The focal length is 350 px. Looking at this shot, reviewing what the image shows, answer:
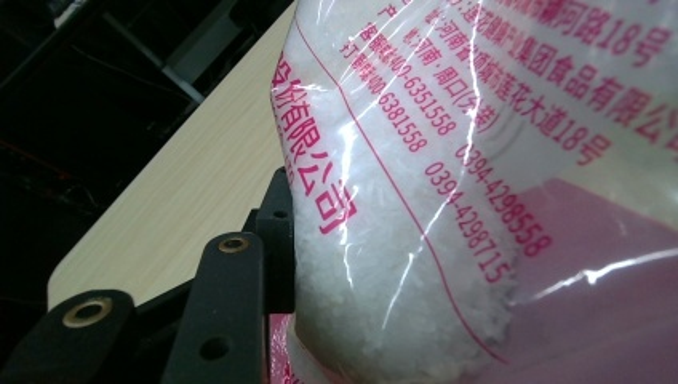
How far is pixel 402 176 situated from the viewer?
7.7cm

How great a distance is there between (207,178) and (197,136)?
0.089 metres

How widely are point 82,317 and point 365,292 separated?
0.051 metres

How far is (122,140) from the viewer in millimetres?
1316

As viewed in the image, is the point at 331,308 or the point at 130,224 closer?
the point at 331,308

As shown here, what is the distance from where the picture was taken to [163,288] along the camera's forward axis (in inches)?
12.33

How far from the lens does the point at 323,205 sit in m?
0.082

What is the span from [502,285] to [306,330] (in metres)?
0.044

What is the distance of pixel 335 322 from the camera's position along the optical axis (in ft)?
0.246

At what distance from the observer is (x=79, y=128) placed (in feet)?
4.000

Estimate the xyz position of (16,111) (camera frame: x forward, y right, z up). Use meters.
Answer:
(1.092, -1.019, 0.257)

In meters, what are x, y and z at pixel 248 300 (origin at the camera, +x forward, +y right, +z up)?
(0.059, -0.015, -0.018)

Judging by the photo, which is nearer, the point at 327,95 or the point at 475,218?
the point at 475,218

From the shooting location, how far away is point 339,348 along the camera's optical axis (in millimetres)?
75

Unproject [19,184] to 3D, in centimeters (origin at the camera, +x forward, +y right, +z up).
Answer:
(113.9, -105.4, 2.5)

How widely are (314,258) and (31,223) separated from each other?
1503 millimetres

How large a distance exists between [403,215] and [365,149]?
0.062ft

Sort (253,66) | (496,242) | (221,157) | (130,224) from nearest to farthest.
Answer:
(496,242)
(221,157)
(130,224)
(253,66)

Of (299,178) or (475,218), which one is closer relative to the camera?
(475,218)

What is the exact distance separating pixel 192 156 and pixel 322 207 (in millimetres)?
374

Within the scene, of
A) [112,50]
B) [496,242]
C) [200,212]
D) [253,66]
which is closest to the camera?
[496,242]

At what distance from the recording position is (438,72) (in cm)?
7.9

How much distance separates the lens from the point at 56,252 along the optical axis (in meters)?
1.215
